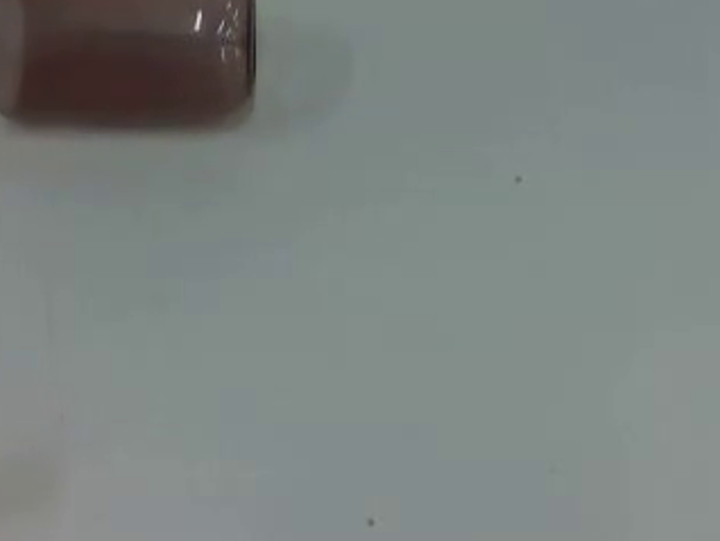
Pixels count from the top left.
Say the depth of the translucent purple cup @ (116, 30).
Its depth is about 51.9 centimeters.
Distance from the spot at (644, 87) to the translucent purple cup @ (116, 30)?
Somewhere around 22.2 centimeters.
Measure how far the spot at (546, 524) and the spot at (309, 428) are from each other.
Close to 8.5 centimeters.
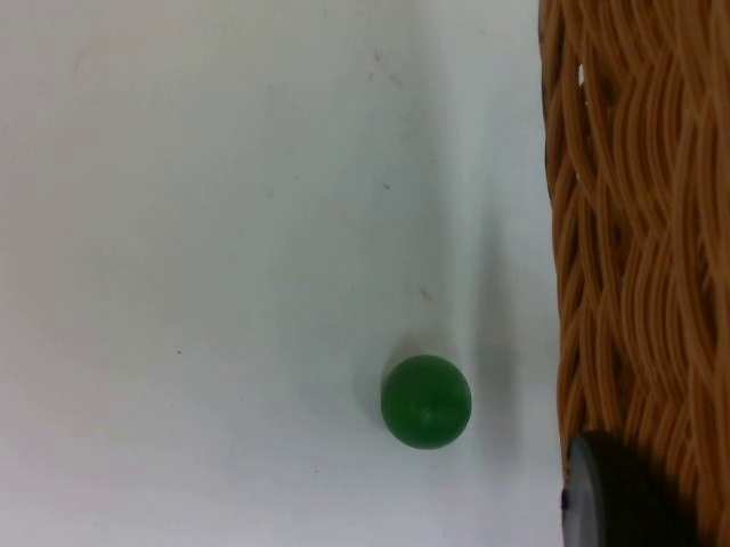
Say the depth of the green ball @ (424, 399).
Its depth is about 32.2 centimeters.
Distance from the green ball @ (424, 399) to the spot at (505, 198)?
Somewhere around 13.4 centimeters.
Measure how far the spot at (373, 437) and the spot at (81, 512) are from each other.
Close to 13.2 centimeters.
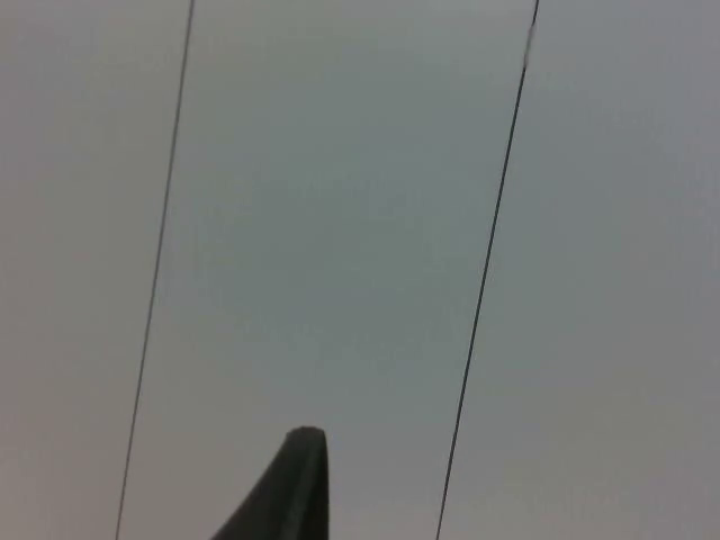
Say the depth of the wall @ (338, 203).
Its depth is about 53.7 centimeters.
Distance from the spot at (646, 448) to the wall @ (338, 203)?
Somewhere around 28.4 centimeters.
Measure how far the spot at (32, 80) and the spot at (132, 248) are from each other.
Close to 17.9 centimeters.
